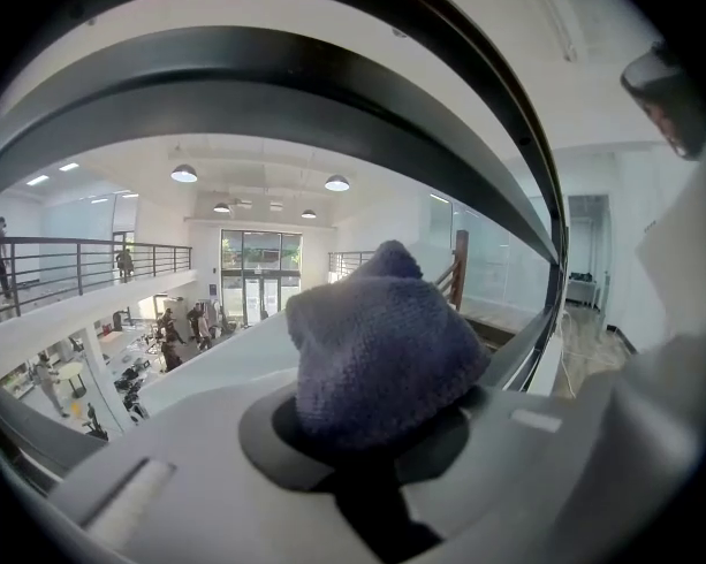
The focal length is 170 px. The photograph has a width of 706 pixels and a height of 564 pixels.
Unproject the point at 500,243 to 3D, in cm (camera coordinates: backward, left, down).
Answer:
(-242.1, -251.7, -66.3)

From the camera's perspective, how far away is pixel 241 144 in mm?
2417

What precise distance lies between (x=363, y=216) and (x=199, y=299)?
531.1cm

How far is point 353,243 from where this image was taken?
4.368m

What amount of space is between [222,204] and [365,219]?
341.4cm

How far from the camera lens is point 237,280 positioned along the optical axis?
4.842 meters

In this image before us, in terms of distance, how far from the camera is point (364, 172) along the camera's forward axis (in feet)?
12.119

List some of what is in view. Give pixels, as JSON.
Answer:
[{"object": "bunched blue-grey knitted cloth", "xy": [376, 342]}]

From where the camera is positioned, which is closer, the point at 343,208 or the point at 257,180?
the point at 257,180

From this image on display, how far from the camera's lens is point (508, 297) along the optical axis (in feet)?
7.559

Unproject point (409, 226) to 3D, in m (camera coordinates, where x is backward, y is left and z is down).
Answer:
(-2.645, -0.904, -0.898)

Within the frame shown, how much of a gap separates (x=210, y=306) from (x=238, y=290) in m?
1.017

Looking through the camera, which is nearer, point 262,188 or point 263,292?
point 262,188

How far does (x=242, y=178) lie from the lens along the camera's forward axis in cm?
353.9

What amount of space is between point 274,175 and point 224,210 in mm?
1473

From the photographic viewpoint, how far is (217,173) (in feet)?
10.099

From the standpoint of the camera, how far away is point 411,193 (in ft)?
8.359
